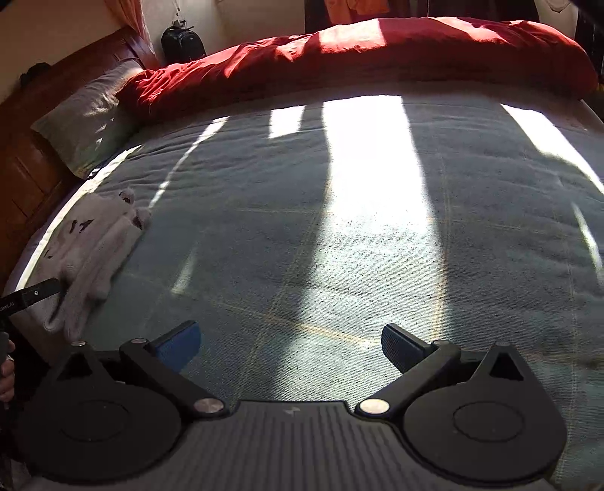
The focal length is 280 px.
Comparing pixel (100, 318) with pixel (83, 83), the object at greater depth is pixel (83, 83).
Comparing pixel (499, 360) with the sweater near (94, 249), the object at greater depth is the sweater near (94, 249).
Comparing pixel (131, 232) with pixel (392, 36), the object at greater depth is pixel (392, 36).
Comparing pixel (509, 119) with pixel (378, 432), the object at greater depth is pixel (509, 119).
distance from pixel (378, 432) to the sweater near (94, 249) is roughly four hundred fifty-one millimetres
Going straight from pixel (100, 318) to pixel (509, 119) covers eight hundred ten millimetres.
